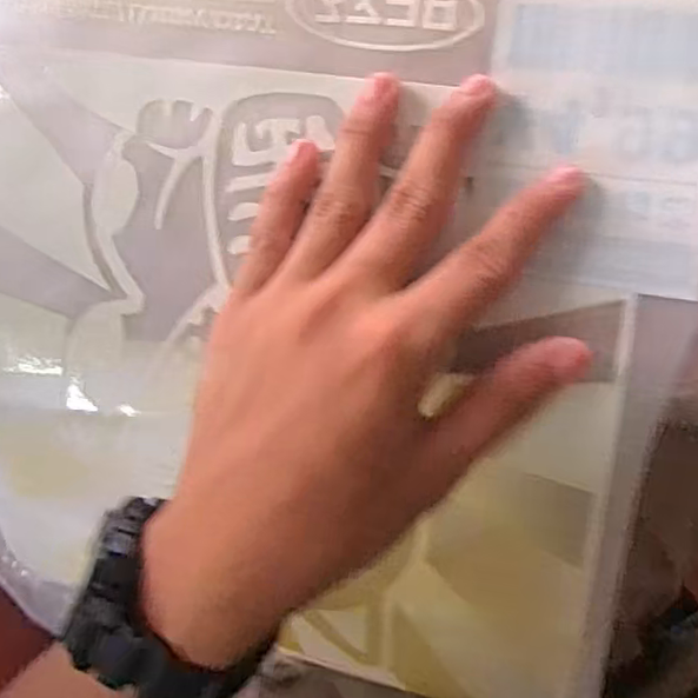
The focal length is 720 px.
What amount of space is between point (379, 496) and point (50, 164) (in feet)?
0.56

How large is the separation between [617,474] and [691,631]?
201 millimetres

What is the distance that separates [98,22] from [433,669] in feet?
0.89

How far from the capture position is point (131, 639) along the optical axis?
8.64 inches

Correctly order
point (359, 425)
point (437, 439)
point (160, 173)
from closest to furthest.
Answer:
point (359, 425) → point (437, 439) → point (160, 173)

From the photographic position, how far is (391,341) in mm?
200

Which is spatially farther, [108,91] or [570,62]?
[108,91]

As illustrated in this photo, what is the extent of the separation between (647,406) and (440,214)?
90 mm

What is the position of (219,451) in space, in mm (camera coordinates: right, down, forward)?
(-38, 29, 215)

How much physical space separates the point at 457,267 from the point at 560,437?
0.234 feet

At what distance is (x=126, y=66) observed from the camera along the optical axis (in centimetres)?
25.9

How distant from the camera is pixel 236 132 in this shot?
0.828 ft

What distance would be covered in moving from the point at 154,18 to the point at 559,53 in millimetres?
146

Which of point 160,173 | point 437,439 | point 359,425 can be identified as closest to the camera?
point 359,425

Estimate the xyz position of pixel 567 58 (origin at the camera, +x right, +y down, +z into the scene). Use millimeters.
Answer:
(74, -98, 233)

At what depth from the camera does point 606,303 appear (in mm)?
230

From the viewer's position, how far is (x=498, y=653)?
0.27m

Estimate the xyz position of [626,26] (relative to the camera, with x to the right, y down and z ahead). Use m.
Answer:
(0.092, -0.107, 0.227)

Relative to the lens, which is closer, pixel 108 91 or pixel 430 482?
pixel 430 482

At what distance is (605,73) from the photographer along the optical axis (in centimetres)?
23.0

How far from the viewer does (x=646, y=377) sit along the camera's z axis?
23.0 cm

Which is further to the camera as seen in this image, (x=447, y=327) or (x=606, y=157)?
(x=606, y=157)

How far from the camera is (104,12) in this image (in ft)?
0.85
